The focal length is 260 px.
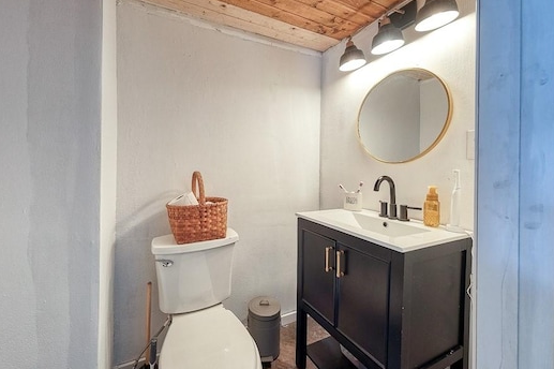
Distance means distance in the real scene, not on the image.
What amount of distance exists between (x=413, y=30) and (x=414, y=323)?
138cm

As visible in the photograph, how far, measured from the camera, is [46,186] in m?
0.76

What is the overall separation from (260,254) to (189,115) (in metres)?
1.04

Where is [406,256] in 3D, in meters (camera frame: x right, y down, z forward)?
(0.45, 0.25, 0.99)

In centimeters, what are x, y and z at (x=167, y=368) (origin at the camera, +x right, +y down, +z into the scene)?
(-41, 67, 94)

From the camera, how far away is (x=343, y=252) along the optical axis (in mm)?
1228

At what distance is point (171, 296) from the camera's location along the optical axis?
125 cm

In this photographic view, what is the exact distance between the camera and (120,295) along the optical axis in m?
1.35

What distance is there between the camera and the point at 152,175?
1390 millimetres

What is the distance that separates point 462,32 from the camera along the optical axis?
1196mm

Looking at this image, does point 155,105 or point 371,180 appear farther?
point 371,180

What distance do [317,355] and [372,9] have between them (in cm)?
199

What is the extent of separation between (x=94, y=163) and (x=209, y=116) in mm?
821

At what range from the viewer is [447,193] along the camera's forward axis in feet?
4.27

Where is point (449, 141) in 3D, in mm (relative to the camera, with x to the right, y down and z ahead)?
(797, -210, 1281)

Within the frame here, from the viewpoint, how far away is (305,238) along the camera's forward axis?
57.6 inches

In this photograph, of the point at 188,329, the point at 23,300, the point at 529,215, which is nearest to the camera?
the point at 529,215

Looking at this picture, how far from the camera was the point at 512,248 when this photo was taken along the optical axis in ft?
1.44

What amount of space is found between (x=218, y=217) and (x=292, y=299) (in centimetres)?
103

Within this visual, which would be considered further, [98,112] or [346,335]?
[346,335]

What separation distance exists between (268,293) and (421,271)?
43.3 inches

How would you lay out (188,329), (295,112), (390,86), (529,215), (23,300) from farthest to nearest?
(295,112)
(390,86)
(188,329)
(23,300)
(529,215)

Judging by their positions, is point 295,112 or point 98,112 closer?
point 98,112
